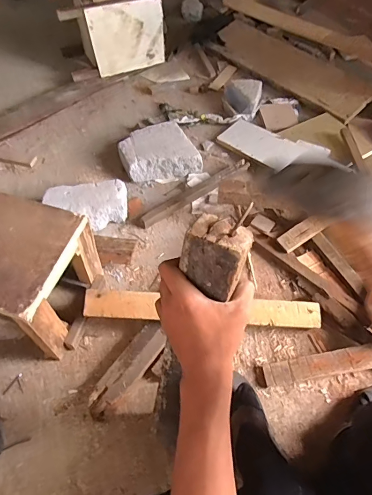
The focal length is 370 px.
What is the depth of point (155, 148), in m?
1.06
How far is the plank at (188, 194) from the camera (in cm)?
101.8
